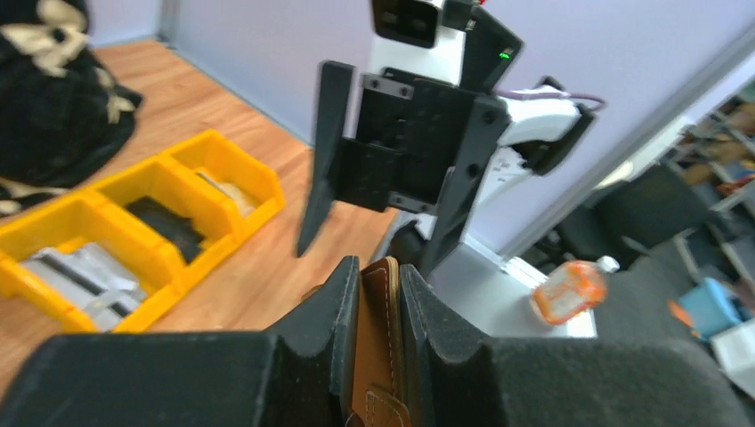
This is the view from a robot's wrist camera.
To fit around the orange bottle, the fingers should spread 10.8 centimeters.
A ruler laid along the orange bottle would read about 20.7 centimeters.
